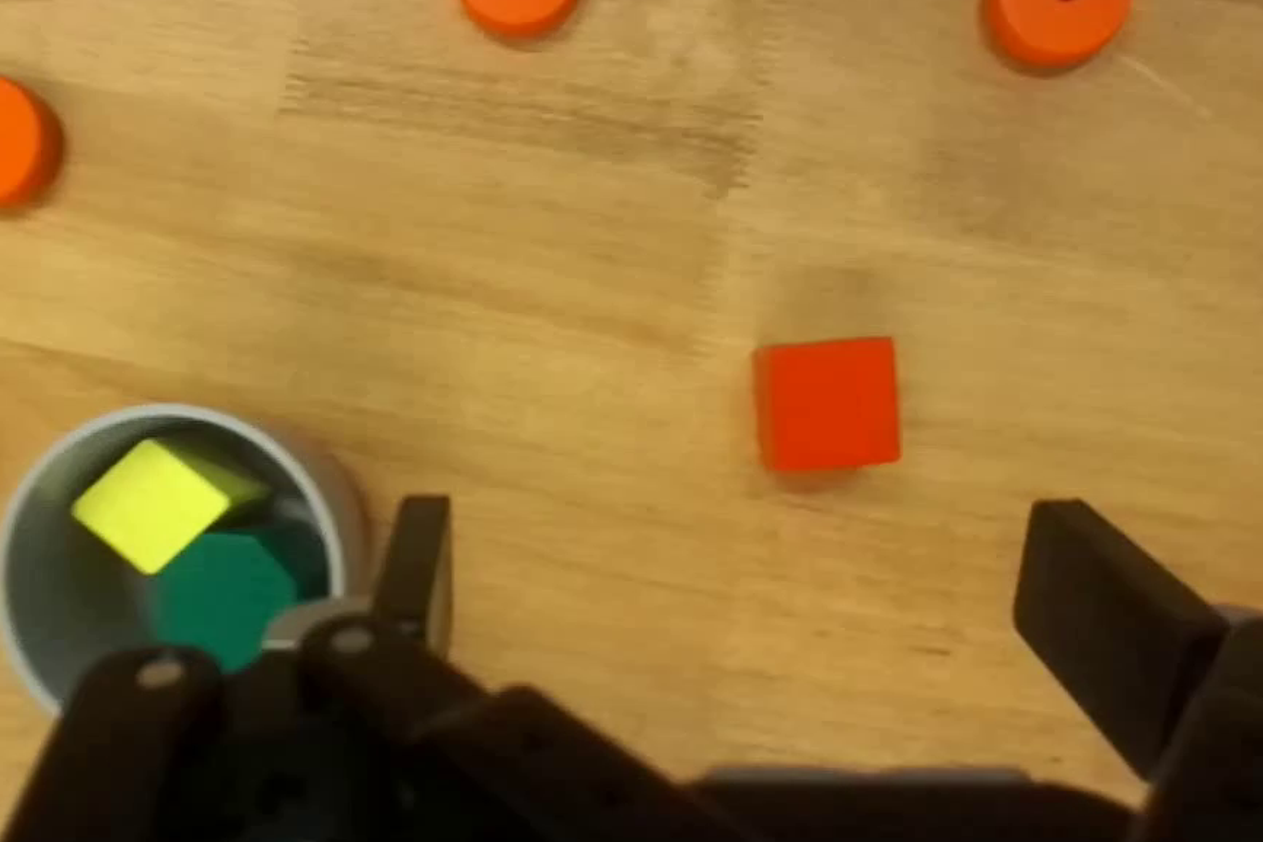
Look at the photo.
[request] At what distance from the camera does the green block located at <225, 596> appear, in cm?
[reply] Maybe 27.2 cm.
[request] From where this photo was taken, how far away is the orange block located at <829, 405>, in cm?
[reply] I'd say 27.6 cm.
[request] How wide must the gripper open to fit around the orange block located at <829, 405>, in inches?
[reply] 1.4 in
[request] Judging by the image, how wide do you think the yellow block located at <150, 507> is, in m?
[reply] Looks like 0.034 m.
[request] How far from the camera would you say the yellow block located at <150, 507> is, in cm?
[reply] About 27.4 cm.
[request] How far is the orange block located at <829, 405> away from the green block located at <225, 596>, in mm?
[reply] Somewhere around 162 mm.
